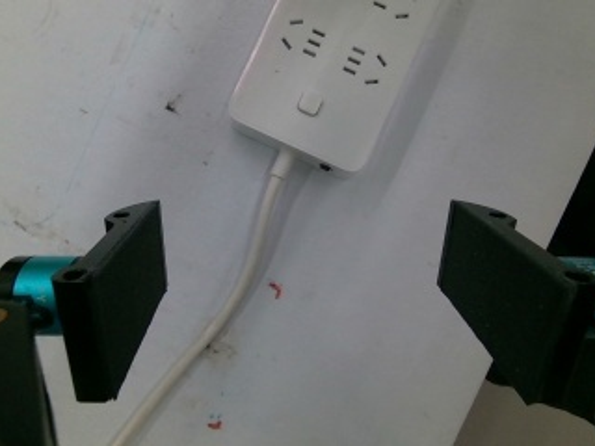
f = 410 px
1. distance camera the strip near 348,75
Roughly 23.5 cm.
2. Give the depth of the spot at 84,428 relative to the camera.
I'd say 25.4 cm.
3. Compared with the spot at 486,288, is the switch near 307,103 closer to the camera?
nope
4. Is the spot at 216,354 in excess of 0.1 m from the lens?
yep
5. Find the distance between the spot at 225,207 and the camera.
25.9 cm.
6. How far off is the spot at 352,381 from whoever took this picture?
I'd estimate 26.4 cm.
